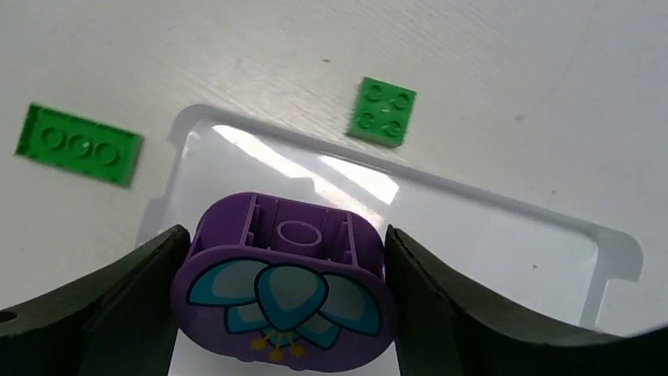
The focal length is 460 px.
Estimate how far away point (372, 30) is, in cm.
27.4
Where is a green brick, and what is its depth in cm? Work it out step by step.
Location: (71, 143)
Opposite edges: (22, 128), (135, 161)
Size in pixels = √((135 − 22)² + (161 − 128)²) = 118 px
Actual size ≈ 6.7 cm
Distance from the camera = focal length × actual size / size in pixels = 460 × 6.7 / 118 = 26.1 cm
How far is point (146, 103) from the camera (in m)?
0.269
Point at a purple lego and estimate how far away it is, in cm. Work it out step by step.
Location: (280, 282)
Opposite edges: (183, 263), (395, 305)
Size in pixels = √((395 − 183)² + (305 − 263)²) = 216 px
Actual size ≈ 5.6 cm
Distance from the camera = focal length × actual size / size in pixels = 460 × 5.6 / 216 = 11.9 cm
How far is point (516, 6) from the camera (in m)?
0.278
